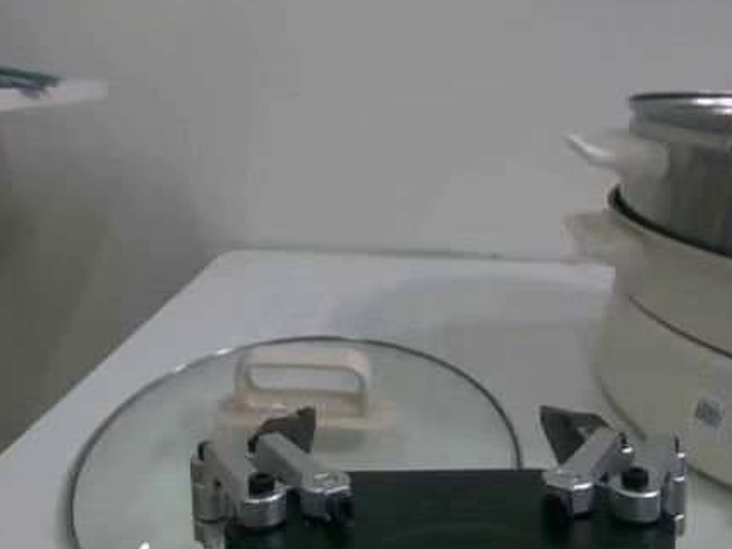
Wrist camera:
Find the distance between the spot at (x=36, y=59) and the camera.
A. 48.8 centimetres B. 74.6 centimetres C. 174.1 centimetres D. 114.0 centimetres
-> B.
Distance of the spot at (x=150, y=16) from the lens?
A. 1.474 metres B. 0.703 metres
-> B.
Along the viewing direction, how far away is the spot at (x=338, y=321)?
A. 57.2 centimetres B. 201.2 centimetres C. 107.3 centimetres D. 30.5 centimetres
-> A.
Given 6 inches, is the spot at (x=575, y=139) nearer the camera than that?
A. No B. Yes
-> A.
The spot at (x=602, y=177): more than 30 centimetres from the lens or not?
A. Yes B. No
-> A.
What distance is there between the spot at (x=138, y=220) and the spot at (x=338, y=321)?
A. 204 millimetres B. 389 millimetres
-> B.
